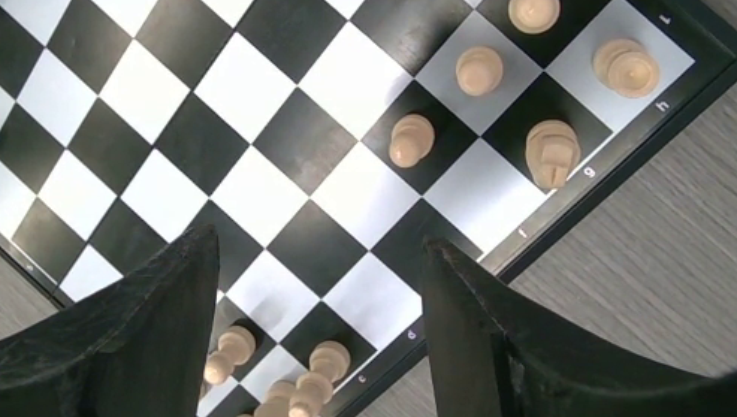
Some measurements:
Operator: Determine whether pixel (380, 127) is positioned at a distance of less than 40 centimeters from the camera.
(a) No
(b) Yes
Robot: b
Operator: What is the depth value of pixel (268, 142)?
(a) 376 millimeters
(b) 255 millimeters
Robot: b
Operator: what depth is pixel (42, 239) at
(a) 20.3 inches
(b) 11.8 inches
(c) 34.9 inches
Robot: b
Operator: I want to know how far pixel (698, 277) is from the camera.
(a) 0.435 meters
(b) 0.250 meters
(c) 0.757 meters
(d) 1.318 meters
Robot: b
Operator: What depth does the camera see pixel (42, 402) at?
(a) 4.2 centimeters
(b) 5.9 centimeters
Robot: b
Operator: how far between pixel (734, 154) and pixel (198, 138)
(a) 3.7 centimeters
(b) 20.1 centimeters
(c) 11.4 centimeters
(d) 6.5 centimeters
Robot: b
